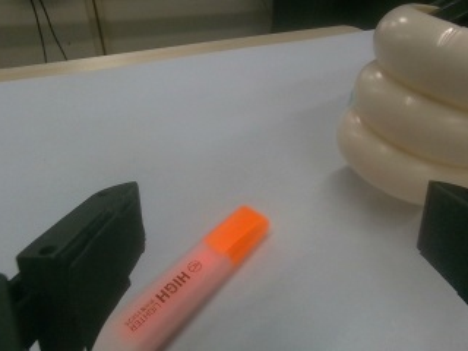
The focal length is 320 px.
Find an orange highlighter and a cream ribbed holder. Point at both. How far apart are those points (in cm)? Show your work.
Orange highlighter: at (196, 281), depth ≈ 16.5 cm
Cream ribbed holder: at (436, 125), depth ≈ 16.5 cm
Gap in the image plane ≈ 14.9 cm
Depth gap = 16.5 - 16.5 = 0.0 cm
Straight-line distance = √(gap in the image plane² + depth gap²) = √(14.9² + 0.0²) = 14.9 cm
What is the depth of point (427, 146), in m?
0.171
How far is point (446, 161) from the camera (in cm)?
17.5
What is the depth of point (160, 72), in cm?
38.8
